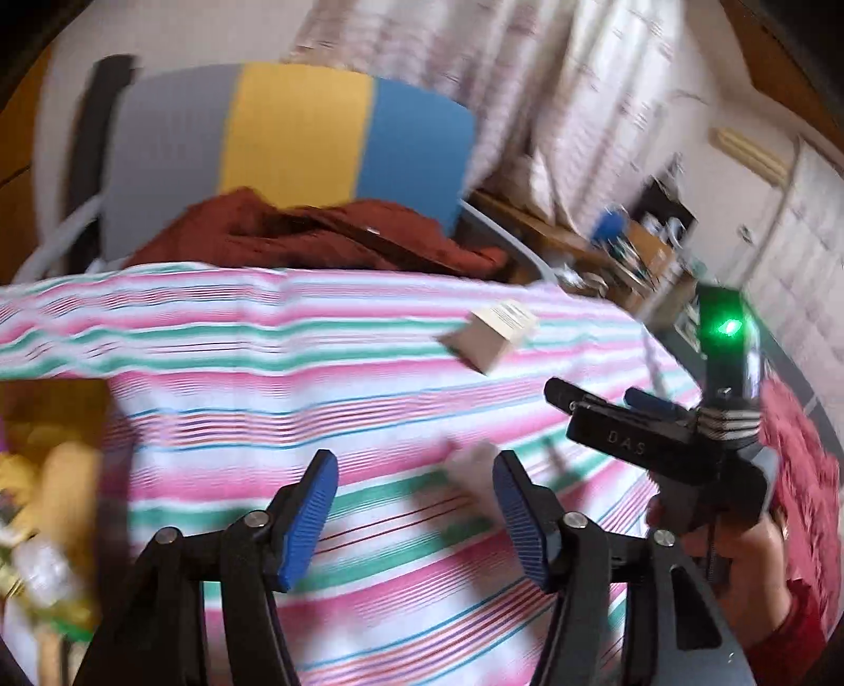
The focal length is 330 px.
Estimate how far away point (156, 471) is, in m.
0.156
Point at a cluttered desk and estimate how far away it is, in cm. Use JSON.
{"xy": [633, 248], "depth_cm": 166.5}
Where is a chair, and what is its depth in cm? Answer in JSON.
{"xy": [296, 132], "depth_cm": 63.4}
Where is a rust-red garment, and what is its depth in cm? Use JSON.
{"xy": [317, 238], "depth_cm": 46.6}
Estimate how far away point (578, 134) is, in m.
1.012
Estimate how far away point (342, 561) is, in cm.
16.6
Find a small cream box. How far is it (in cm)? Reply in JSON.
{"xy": [494, 338], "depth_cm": 32.0}
